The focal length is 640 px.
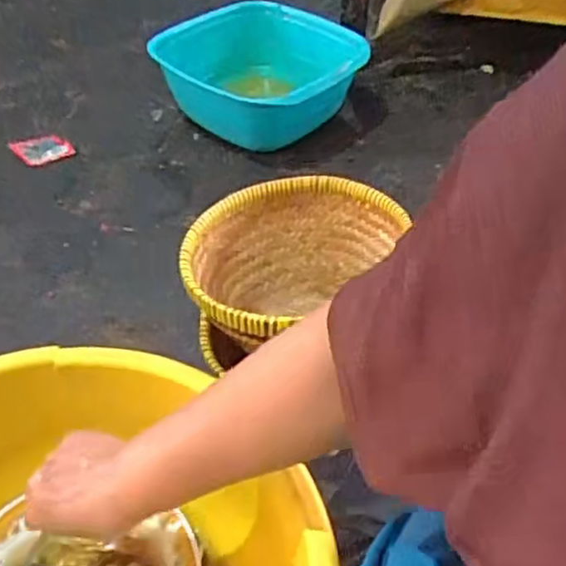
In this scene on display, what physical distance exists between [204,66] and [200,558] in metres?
0.928

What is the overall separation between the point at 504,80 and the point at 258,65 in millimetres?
547

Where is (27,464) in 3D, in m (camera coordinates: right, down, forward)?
(-0.242, 0.171, 0.629)

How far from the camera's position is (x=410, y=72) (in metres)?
1.299

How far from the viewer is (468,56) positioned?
131.7 centimetres

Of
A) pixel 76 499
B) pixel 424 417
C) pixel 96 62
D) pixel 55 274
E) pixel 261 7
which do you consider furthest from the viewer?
pixel 96 62

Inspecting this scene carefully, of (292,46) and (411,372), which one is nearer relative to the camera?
(411,372)

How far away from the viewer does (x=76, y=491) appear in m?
0.475

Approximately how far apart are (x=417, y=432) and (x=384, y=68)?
43.65 inches

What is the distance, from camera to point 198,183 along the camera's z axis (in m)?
1.094

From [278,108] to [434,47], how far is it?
1.531 ft

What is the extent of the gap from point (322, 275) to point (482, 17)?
83.3 cm

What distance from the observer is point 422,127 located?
1.288 m

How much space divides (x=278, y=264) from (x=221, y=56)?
0.702 meters

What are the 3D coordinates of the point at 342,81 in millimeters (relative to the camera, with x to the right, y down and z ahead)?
(98, -331, 1045)

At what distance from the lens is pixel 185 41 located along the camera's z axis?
1191mm

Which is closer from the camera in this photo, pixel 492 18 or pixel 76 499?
pixel 76 499

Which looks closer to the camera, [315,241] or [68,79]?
[315,241]

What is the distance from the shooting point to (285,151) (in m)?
1.148

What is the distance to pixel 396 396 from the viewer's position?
283 millimetres

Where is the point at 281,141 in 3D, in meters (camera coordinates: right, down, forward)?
(-0.002, -0.246, 1.116)

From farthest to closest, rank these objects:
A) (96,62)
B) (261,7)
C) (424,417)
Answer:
(96,62)
(261,7)
(424,417)

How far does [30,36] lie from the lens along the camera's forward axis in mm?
1369
